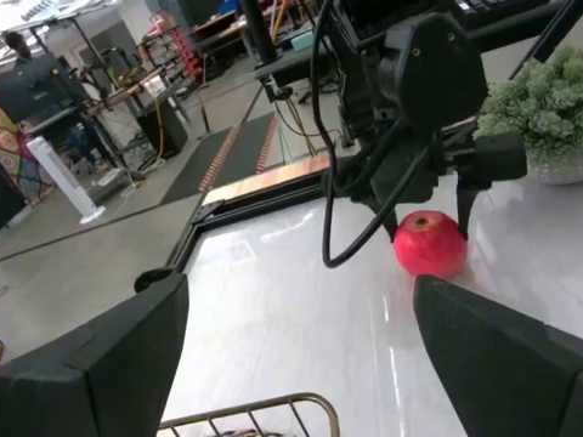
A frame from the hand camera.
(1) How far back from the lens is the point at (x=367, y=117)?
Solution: 581 millimetres
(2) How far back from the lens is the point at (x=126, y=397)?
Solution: 68 millimetres
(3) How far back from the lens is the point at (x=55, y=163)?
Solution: 3419 millimetres
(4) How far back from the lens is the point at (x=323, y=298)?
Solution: 483 millimetres
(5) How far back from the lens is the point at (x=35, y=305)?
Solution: 2667 millimetres
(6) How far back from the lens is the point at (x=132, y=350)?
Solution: 70 millimetres
